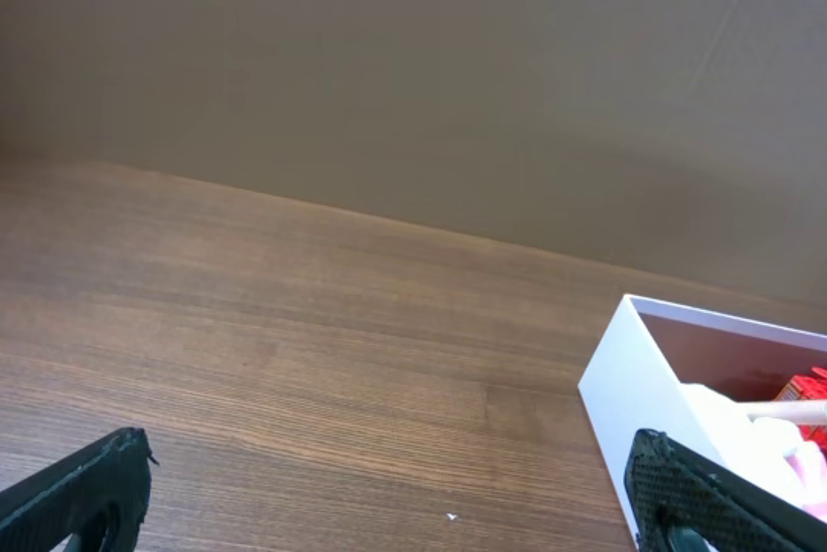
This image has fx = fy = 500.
How far to the left or right of where the gripper is pointing is the box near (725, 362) (millimetres)? Right by 256 mm
What advance is still needed to bring the fingertips level with the box (millimetres)? 241 mm
